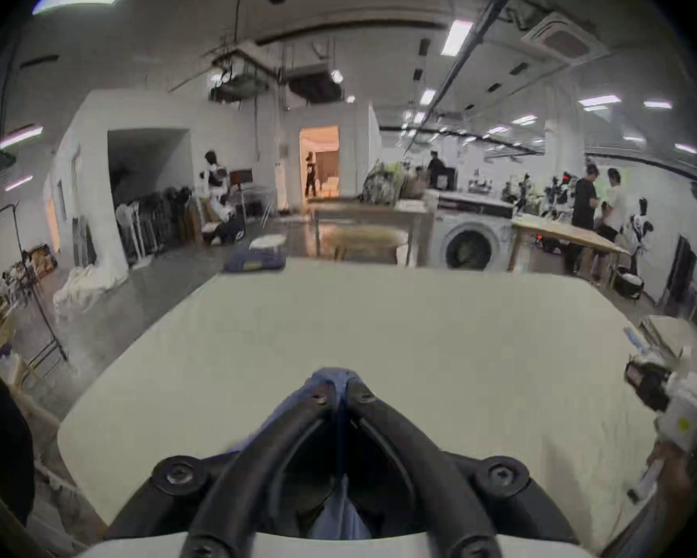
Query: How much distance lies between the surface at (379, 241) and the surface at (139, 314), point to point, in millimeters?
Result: 2493
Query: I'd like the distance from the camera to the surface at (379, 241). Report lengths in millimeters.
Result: 1784
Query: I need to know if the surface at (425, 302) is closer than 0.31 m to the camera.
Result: no
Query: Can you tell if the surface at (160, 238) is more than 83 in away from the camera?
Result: yes
